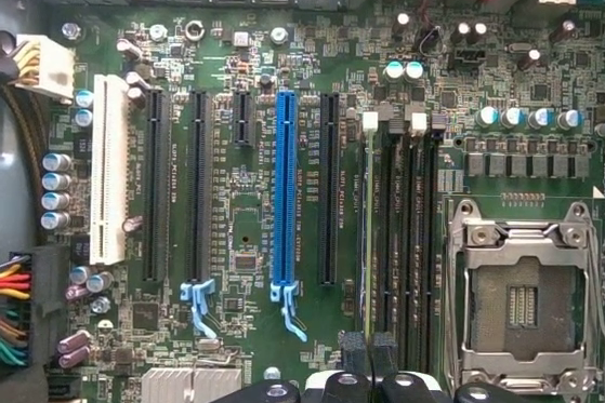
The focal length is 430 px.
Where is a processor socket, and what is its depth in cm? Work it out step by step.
Position in the image: (522, 296)
Edges: (463, 308), (602, 299)
Size in the image = √((602 − 463)² + (308 − 299)²) = 139 px
Real size ≈ 7.0 cm
Distance from the camera = focal length × real size ÷ size in the image = 430 × 7.0 ÷ 139 = 21.7 cm
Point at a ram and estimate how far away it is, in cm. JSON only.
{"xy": [368, 237], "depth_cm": 20.5}
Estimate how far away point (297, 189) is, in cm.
20.9
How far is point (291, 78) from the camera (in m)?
0.210
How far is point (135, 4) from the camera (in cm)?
20.7
